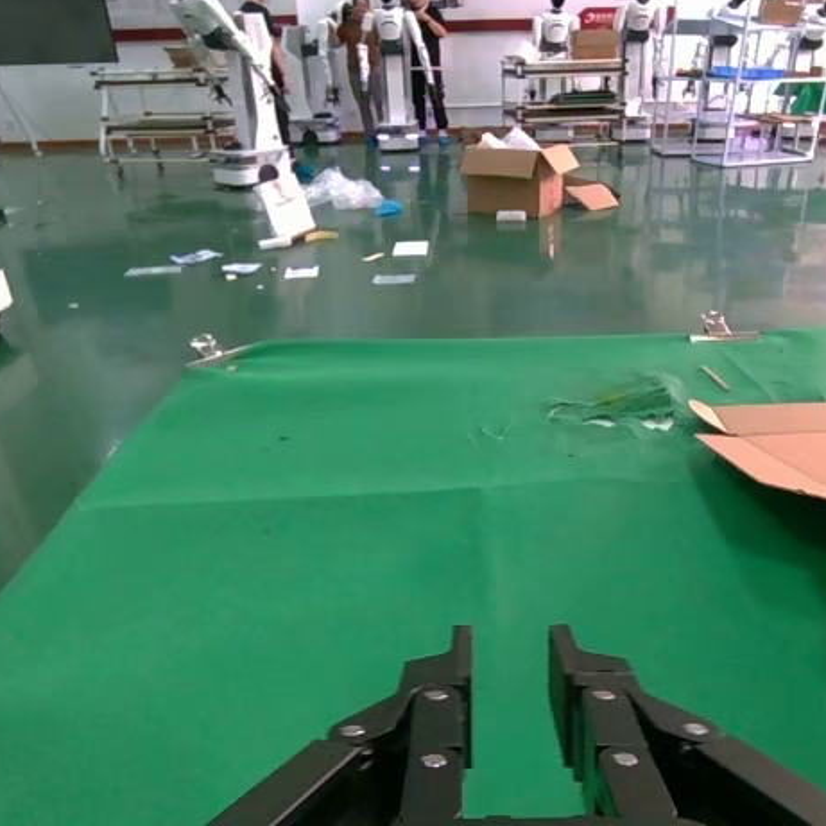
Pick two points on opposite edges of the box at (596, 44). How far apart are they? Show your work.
Real size ≈ 31.5 cm
Edge pixels: (574, 44), (619, 44)
Apparent size = 619 - 574 = 45 px
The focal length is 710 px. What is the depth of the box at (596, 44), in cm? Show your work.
Depth = focal length * real size / apparent size = 710 * 31.5 / 45 = 497.0 cm
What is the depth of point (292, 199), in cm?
364.4
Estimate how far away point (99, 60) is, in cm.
481.3
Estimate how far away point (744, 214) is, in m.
3.937
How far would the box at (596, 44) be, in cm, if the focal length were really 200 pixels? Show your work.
Depth = focal length * real size / apparent size = 200 * 31.5 / 45 = 140.0 cm
